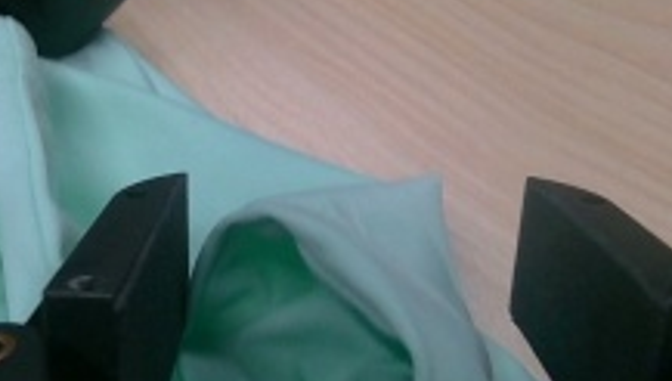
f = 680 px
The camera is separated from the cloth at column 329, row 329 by 10.6 centimeters.
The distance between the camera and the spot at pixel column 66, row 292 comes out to 6.3 centimeters.
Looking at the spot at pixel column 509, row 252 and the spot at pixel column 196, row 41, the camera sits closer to the spot at pixel column 509, row 252.
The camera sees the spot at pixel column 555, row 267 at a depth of 8.8 centimeters.
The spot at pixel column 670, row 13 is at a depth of 18.9 centimeters.
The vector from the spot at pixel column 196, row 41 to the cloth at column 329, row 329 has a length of 9.2 centimeters.
